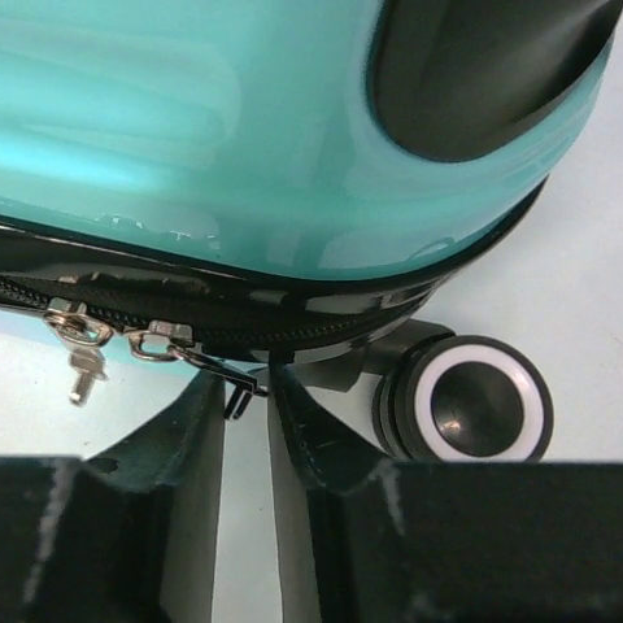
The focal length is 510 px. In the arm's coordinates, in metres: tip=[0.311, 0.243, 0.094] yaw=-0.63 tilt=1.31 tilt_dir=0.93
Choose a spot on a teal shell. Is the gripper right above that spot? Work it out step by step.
Teal shell: at (153, 117)
Spot straight below the gripper: (243, 374)
Error right in the image ≈ -0.017 m
Error up in the image ≈ 0.017 m
Image right, in the arm's axes = (cos(yaw), sin(yaw)) = (cos(-0.63), sin(-0.63)) = (0.808, -0.589)
Image up, in the arm's axes = (-sin(yaw), cos(yaw)) = (0.589, 0.808)
Move = error right × image right + error up × image up = -0.017 × (0.808, -0.589) + 0.017 × (0.589, 0.808) = (-0.004, 0.024) m
New position = tip + move = (0.311, 0.243) + (-0.004, 0.024) = (0.307, 0.267) m
Length of the move = √((-0.004)² + 0.024²) = 0.024 m
Lined up (within 0.02 m)? 0.024 ≥ 0.02, so no
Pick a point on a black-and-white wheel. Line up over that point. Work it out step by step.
Black-and-white wheel: at (479, 404)
Spot straight below the gripper: (243, 374)
Error right in the image ≈ 0.104 m
Error up in the image ≈ 0.009 m, ignoring height (the point only appears below the landing spot because of the viewpoint)
Image right, in the arm's axes = (cos(yaw), sin(yaw)) = (cos(-0.63), sin(-0.63)) = (0.808, -0.589)
Image up, in the arm's axes = (-sin(yaw), cos(yaw)) = (0.589, 0.808)
Move = error right × image right + error up × image up = 0.104 × (0.808, -0.589) + 0.009 × (0.589, 0.808) = (0.089, -0.054) m
New position = tip + move = (0.311, 0.243) + (0.089, -0.054) = (0.400, 0.189) m
Length of the move = √(0.089² + (-0.054)²) = 0.104 m
Lined up to begin with (within 0.02 m)? 0.104 ≥ 0.02, so no
